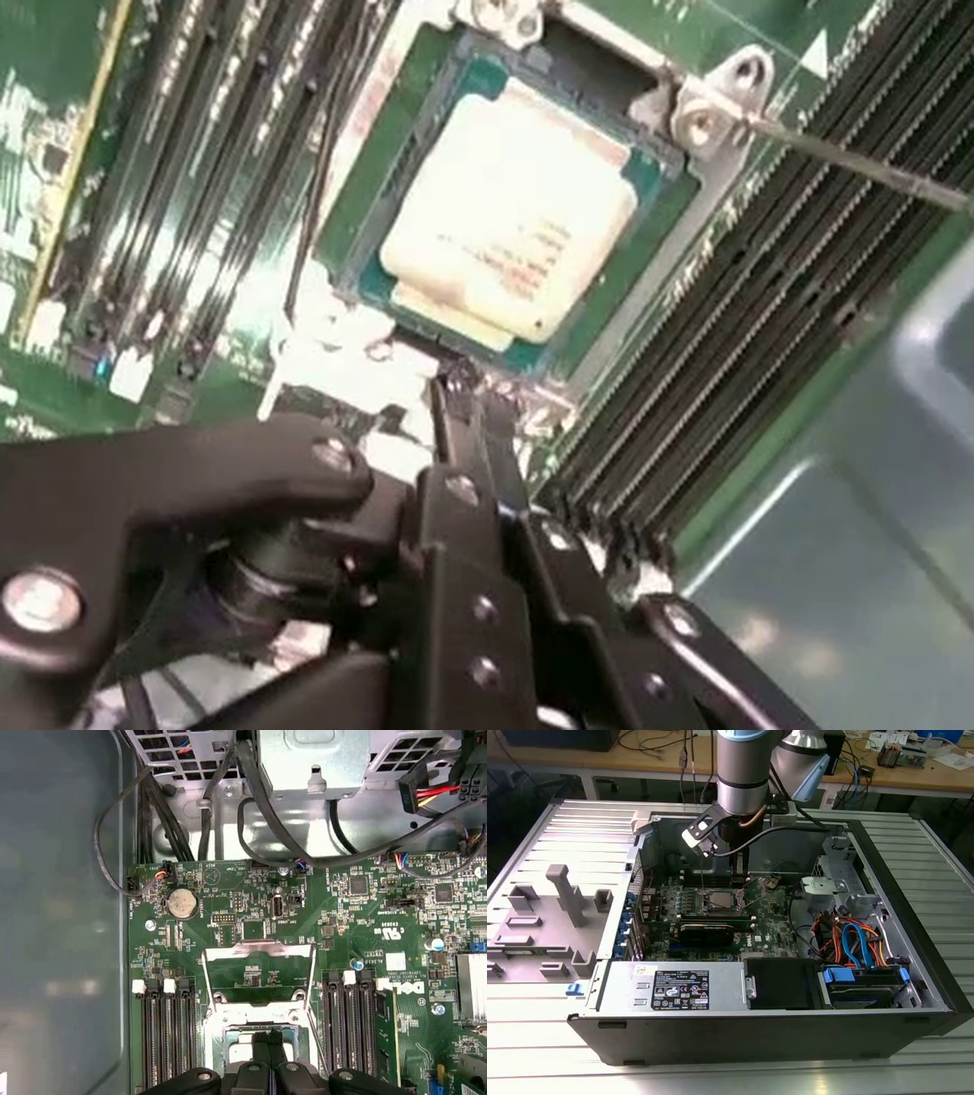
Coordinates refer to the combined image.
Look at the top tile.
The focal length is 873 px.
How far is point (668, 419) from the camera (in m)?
0.206
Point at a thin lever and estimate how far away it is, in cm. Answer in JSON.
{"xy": [878, 171], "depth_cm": 13.1}
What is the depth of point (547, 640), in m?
0.110
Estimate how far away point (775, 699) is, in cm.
11.3
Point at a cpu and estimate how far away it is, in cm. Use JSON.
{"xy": [512, 224], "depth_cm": 17.6}
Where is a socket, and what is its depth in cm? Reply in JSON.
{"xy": [343, 344], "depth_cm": 19.3}
